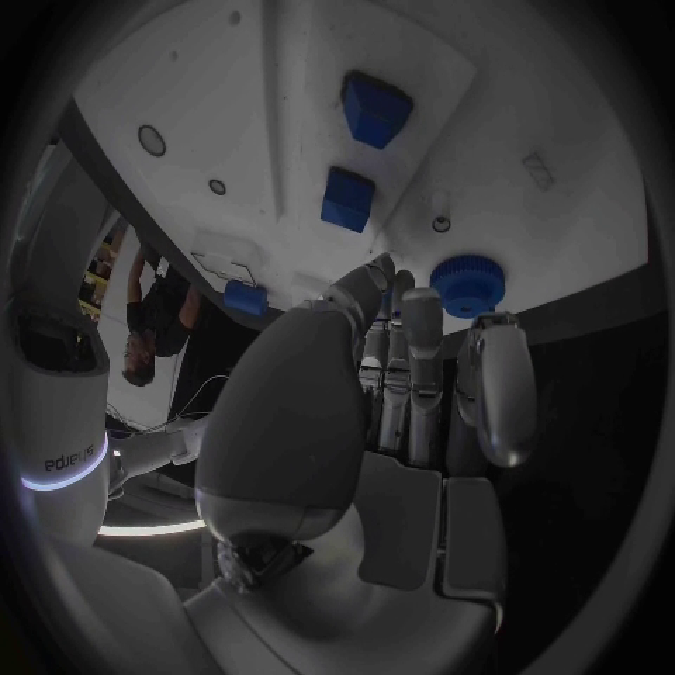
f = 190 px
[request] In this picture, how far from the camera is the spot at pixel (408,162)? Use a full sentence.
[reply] The camera sees the spot at pixel (408,162) at a depth of 6.2 centimeters.
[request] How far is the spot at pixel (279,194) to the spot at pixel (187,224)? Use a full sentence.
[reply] The spot at pixel (279,194) and the spot at pixel (187,224) are 11.7 centimeters apart.
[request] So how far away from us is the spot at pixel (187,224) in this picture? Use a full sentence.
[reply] The z-distance from the camera to the spot at pixel (187,224) is 13.5 centimeters.
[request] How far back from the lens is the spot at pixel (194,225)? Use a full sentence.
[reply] The spot at pixel (194,225) lies at roughly 13.9 centimeters from the camera.
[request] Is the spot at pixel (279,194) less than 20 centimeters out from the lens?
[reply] Yes.
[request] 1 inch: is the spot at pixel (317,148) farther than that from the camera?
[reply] Yes.
